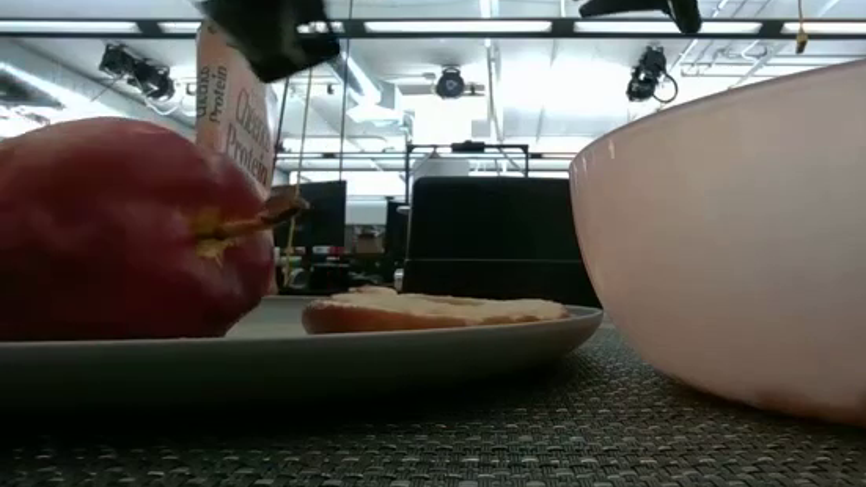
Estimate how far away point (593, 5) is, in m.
0.475
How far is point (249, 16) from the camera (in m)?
0.243
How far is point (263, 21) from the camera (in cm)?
23.8
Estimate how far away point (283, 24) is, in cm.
23.3
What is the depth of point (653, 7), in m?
0.465
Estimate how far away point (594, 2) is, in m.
0.476
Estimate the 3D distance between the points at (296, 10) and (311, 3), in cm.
1.7
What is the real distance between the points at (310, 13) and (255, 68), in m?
0.052
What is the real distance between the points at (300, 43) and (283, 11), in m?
0.074
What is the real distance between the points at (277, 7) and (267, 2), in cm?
0.9
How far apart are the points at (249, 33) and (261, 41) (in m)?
0.011
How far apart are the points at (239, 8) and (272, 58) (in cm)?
5.0
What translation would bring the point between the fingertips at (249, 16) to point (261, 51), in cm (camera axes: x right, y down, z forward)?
-0.4, 0.8, 1.9
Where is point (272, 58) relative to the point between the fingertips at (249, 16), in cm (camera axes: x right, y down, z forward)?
0.2, 1.1, 1.7
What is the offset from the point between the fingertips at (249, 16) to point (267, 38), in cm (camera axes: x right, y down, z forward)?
-0.3, 0.1, 2.2
